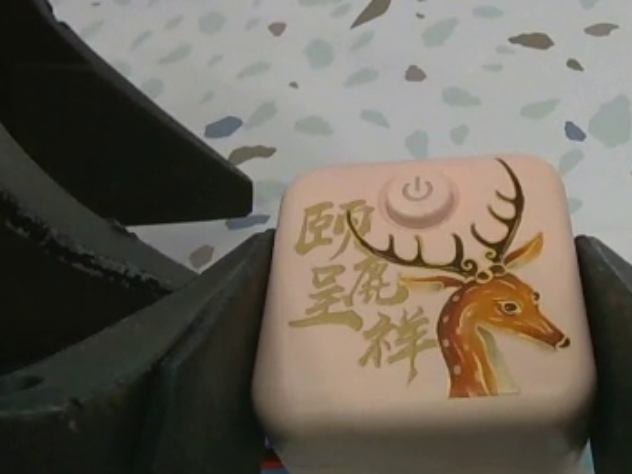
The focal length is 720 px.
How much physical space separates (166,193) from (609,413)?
0.15 metres

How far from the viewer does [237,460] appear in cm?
12.2

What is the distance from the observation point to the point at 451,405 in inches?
4.56

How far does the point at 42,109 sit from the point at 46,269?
3.55 inches

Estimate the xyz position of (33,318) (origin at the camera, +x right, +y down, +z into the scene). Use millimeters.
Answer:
(-47, 13, 130)

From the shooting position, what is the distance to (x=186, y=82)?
29.5cm

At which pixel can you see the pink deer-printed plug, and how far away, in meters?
(420, 342), 0.123 meters

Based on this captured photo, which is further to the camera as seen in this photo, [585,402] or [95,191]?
[95,191]

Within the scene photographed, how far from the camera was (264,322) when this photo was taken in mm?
133

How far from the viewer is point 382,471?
0.427ft

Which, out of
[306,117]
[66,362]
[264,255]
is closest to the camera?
[66,362]

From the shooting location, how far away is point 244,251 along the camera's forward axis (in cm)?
13.6

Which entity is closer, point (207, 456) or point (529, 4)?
point (207, 456)

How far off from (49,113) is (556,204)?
0.14m

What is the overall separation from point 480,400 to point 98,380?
0.196ft

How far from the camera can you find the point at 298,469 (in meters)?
0.13

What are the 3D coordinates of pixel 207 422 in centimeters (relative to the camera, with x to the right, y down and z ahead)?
(-1.5, 2.6, 10.7)

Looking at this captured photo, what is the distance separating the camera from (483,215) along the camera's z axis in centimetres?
13.3
